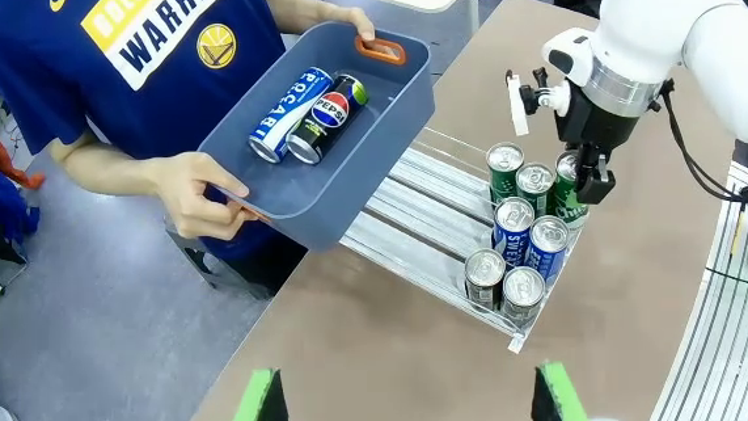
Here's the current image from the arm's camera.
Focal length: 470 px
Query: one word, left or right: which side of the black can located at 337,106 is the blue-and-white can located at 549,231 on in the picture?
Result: right
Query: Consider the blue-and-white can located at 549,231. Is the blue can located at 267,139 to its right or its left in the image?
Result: left
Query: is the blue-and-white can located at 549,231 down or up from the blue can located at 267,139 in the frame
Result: down
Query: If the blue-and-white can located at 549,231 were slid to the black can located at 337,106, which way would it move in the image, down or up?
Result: up
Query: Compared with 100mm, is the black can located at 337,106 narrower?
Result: yes
